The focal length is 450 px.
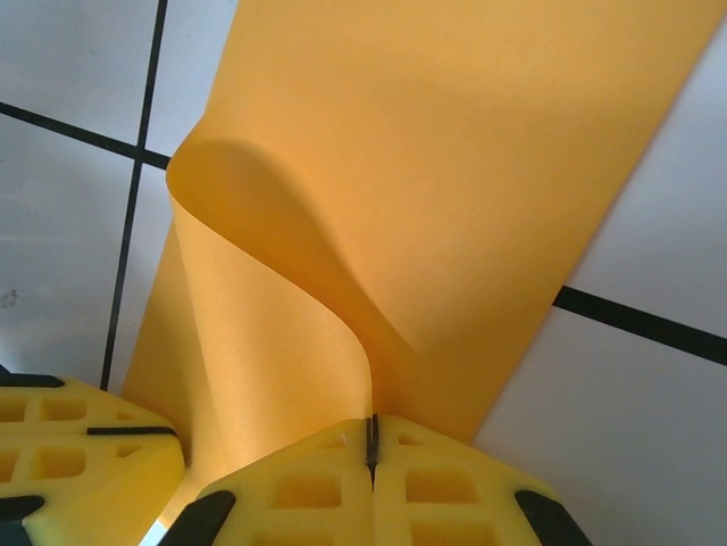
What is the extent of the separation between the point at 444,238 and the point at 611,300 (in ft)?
0.102

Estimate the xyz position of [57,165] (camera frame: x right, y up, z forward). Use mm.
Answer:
(-104, 38, 151)

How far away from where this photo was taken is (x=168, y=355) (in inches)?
5.09

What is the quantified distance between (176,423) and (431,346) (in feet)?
0.274

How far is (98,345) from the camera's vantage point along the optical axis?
146 mm

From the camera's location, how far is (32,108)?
0.156 meters

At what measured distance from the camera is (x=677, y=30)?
68 mm

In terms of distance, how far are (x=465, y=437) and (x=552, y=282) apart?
0.113 ft

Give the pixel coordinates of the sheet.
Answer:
(453, 205)

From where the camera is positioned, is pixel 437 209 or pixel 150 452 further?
pixel 150 452

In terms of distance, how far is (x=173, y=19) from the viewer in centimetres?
12.0

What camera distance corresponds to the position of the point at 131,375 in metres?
0.139

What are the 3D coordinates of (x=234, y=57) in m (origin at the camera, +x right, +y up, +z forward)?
(-0.032, 0.054, 0.110)

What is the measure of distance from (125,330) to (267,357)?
0.193ft

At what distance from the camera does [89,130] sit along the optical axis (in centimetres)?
14.1

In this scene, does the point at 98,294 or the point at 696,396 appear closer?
the point at 696,396

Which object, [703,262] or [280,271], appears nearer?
[703,262]

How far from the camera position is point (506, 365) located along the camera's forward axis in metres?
0.084
